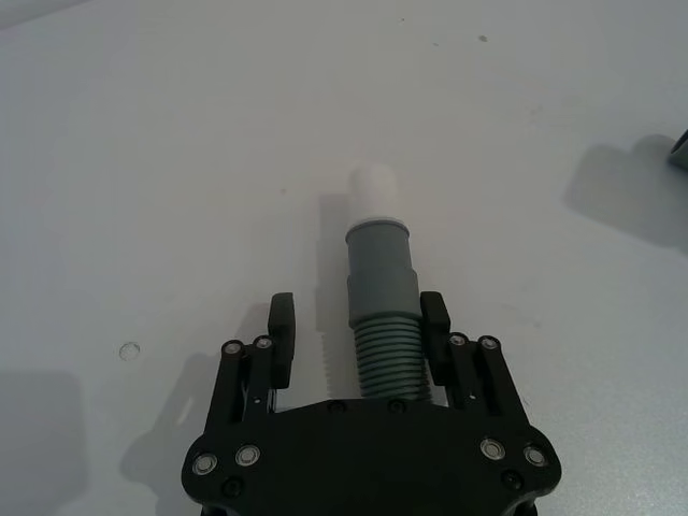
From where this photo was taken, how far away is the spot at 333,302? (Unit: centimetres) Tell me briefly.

The spot at 333,302 sits 18.1 cm from the camera.

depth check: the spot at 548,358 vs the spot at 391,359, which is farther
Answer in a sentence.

When the spot at 548,358 and the spot at 391,359 are compared by camera distance, the farther is the spot at 548,358.

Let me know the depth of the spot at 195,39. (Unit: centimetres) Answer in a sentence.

The distance between the lens and the spot at 195,39 is 24.4 cm.

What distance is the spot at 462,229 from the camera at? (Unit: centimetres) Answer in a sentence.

The photo places the spot at 462,229 at a depth of 19.4 cm.

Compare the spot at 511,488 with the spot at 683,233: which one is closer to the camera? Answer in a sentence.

Between the spot at 683,233 and the spot at 511,488, the nearer to the camera turns out to be the spot at 511,488.

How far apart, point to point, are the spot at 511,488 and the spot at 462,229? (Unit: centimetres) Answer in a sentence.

The direct distance between the spot at 511,488 and the spot at 462,229 works out to 12.0 cm.

